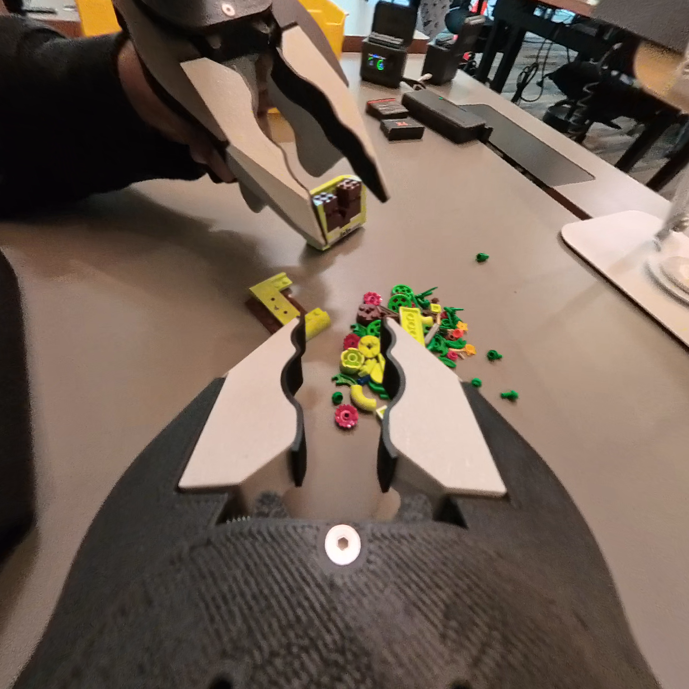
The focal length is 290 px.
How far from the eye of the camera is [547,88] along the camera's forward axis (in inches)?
111.48

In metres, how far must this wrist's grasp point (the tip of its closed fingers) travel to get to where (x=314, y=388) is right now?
0.064

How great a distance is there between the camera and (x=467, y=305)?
251mm

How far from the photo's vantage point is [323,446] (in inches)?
6.86

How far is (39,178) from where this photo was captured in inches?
8.95

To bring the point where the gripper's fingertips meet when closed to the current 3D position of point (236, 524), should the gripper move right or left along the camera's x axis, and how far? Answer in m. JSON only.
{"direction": "left", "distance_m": 0.020}

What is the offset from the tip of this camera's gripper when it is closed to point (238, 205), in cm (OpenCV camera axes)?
(-10.7, -12.6, 13.9)

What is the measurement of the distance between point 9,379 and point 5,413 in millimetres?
23

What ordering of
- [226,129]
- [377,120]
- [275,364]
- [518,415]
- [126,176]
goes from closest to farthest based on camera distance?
[275,364] → [226,129] → [518,415] → [126,176] → [377,120]

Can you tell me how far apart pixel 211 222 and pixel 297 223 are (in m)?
0.161

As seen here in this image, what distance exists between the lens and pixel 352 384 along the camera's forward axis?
19.5cm

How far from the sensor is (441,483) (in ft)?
0.208

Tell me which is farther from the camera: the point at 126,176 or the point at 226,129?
the point at 126,176

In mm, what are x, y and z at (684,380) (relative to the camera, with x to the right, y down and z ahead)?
(272, 29, 231)

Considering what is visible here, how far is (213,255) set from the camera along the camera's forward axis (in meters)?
0.251

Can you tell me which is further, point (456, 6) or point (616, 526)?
point (456, 6)

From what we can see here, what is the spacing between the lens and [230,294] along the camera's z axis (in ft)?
0.753

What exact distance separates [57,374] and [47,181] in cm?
16.7

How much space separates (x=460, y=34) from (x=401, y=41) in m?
0.101

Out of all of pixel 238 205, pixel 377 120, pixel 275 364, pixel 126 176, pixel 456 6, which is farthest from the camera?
pixel 456 6

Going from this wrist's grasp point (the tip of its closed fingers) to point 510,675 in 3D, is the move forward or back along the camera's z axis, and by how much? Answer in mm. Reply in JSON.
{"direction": "back", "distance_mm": 115}

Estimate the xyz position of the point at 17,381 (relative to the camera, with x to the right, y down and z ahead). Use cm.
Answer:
(-18.9, 2.1, 16.7)

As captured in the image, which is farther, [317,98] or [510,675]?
[317,98]

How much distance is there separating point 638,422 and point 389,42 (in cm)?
63.3

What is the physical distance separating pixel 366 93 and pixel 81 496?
640 mm

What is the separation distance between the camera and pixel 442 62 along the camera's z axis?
52.7 centimetres

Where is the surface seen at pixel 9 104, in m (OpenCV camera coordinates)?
(-0.223, -0.159, 0.192)
